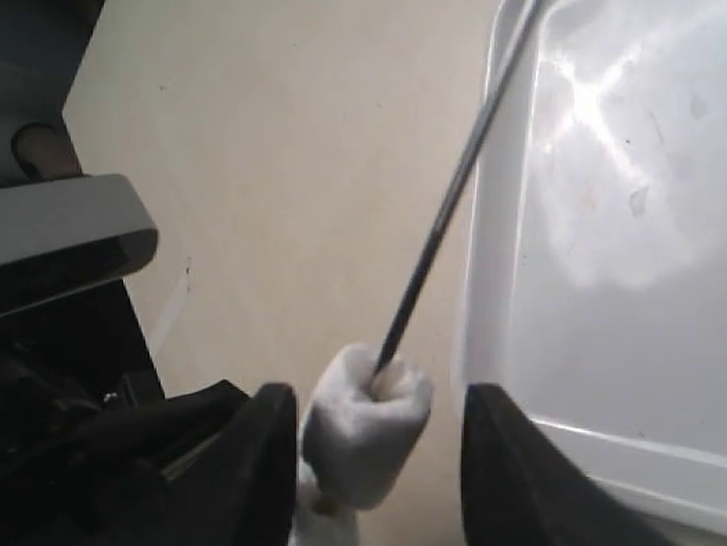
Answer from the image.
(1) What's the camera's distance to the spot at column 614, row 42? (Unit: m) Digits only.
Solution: 0.244
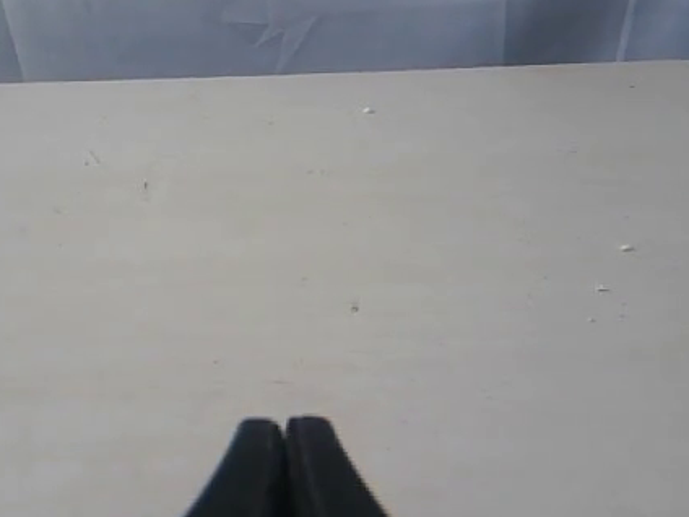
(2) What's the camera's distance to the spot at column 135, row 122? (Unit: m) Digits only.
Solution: 0.609
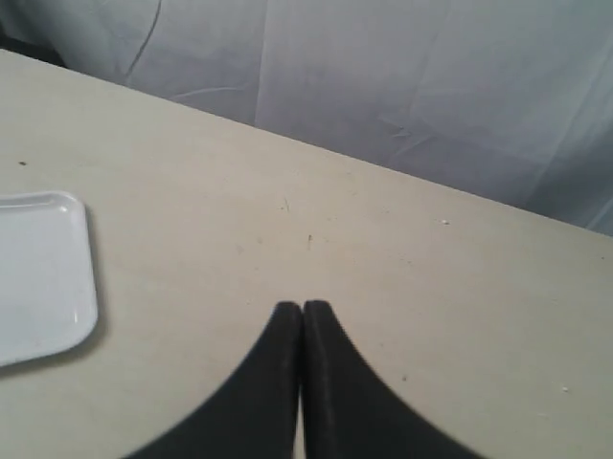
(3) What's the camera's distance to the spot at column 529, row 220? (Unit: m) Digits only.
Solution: 0.668
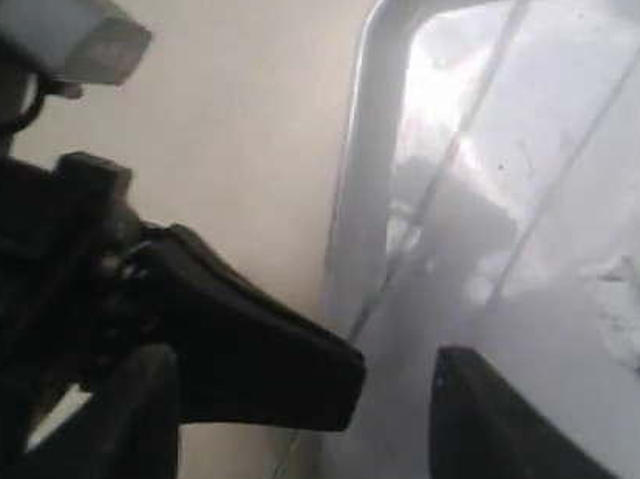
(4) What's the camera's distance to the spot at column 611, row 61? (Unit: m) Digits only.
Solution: 0.241
